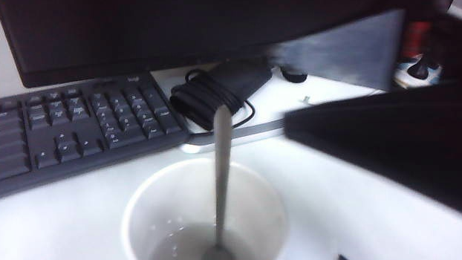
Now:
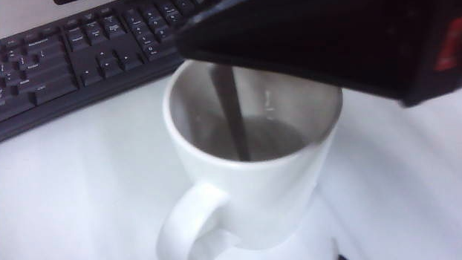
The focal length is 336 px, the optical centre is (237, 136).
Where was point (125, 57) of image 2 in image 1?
[86, 142]
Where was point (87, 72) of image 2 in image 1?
[43, 154]
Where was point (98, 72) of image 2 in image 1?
[54, 155]
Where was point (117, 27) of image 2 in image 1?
[82, 109]
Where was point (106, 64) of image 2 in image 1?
[64, 147]
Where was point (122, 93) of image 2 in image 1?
[75, 176]
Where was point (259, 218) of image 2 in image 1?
out of view
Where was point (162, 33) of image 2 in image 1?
[126, 121]
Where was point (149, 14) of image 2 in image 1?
[116, 101]
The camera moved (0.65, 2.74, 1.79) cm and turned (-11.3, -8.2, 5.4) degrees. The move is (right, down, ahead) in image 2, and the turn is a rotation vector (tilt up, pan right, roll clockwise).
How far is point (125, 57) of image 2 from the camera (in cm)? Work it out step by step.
Match in image 1: (86, 142)
Lens distortion: small
With the camera's turn undone = (86, 142) rotated by (11.3, 8.2, -5.4) degrees = (137, 88)
Disparity in y = 88 − 57 = 31 px
Pixels from centre = 88 − 136 = -48 px
Depth = (focal length × move down − pixels from centre × move ahead) ÷ disparity = (336 × 2.74 − (-48) × 1.79) ÷ 31 = (920.64 − (-85.92)) ÷ 31 = 1006.56 ÷ 31 = 32.5 cm
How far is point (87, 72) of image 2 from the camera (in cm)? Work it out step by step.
Match in image 1: (43, 154)
Lens distortion: small
With the camera's turn undone = (43, 154) rotated by (11.3, 8.2, -5.4) degrees = (101, 103)
Disparity in y = 103 − 72 = 31 px
Pixels from centre = 103 − 136 = -33 px
Depth = (focal length × move down − pixels from centre × move ahead) ÷ disparity = (336 × 2.74 − (-33) × 1.79) ÷ 31 = (920.64 − (-59.07)) ÷ 31 = 979.71 ÷ 31 = 31.6 cm
